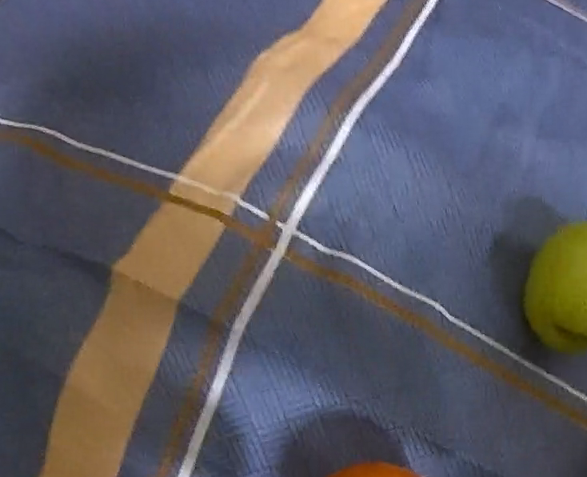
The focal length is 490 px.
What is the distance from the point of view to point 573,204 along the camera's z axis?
179 millimetres

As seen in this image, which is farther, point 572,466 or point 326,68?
point 326,68

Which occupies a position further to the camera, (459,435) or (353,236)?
(353,236)

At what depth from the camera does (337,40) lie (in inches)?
8.18

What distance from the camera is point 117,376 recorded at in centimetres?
14.1

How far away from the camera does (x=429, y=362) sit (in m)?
0.15

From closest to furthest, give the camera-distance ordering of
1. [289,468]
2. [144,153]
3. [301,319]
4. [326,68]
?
1. [289,468]
2. [301,319]
3. [144,153]
4. [326,68]

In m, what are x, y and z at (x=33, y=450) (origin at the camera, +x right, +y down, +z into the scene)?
(-0.086, 0.060, 0.130)

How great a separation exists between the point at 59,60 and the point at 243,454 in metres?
0.19

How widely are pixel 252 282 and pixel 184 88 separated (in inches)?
3.53

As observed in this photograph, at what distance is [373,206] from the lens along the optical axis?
0.561 feet

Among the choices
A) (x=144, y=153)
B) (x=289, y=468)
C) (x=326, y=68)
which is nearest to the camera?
(x=289, y=468)

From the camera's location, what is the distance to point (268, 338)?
149 millimetres

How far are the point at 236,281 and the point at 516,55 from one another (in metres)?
0.17

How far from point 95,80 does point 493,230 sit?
17.4 centimetres

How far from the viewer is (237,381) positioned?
0.467 ft

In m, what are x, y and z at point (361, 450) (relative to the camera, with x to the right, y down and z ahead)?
(0.020, 0.063, 0.135)

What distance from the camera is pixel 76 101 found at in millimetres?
189

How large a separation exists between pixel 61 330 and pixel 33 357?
0.01 m

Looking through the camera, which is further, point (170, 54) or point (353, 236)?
point (170, 54)

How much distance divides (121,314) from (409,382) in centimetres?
9.5

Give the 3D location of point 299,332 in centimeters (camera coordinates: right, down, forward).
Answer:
(0.2, 2.9, 15.0)

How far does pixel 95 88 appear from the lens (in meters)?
0.19
